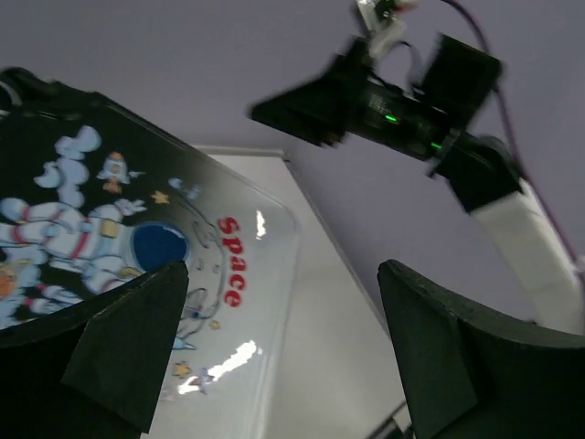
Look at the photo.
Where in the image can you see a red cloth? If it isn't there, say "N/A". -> N/A
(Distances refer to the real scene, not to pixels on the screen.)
What's the distance between the spot at (x=419, y=360) and the spot at (x=446, y=233)? Use a full sentence. -> Measured point to point, the spot at (x=419, y=360) and the spot at (x=446, y=233) are 28.8 inches apart.
